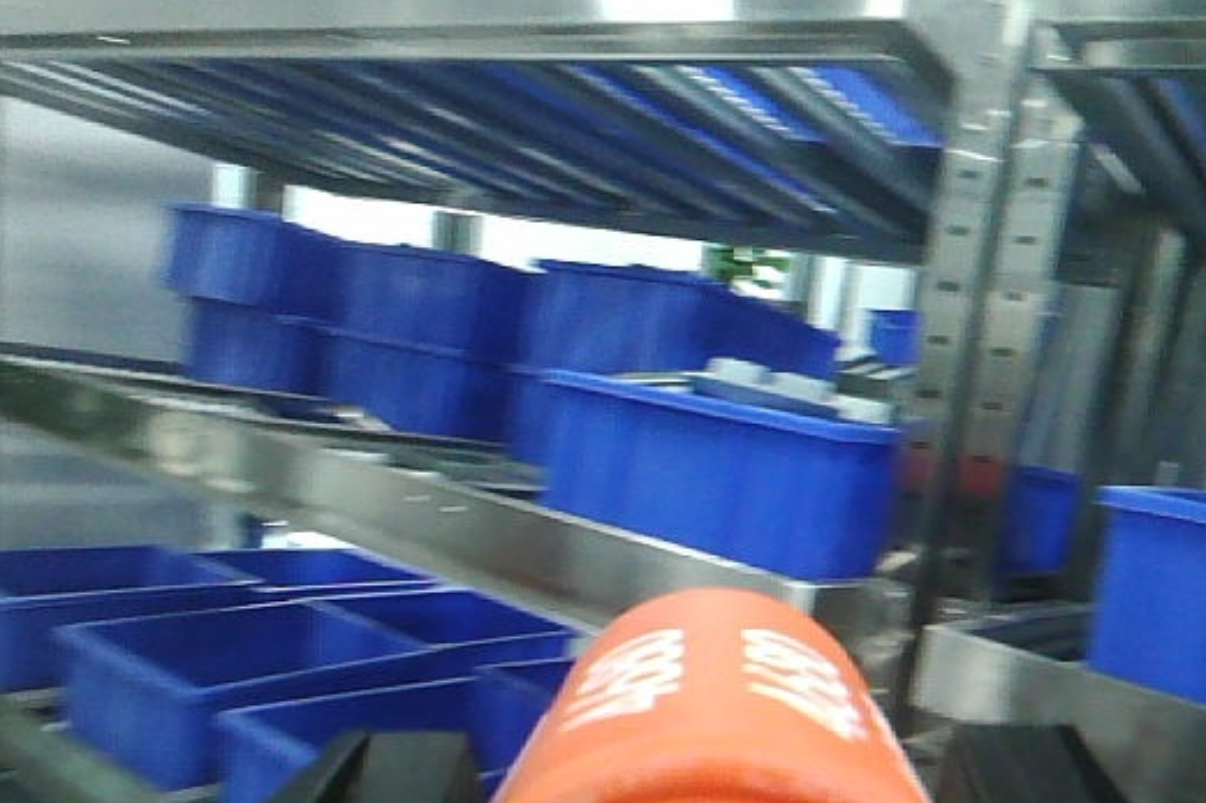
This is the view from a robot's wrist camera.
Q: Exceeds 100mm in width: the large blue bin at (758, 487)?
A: Yes
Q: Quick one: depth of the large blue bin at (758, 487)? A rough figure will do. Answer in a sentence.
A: The large blue bin at (758, 487) sits about 1125mm away.
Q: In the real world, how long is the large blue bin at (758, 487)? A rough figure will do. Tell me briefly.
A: About 379mm, I think.
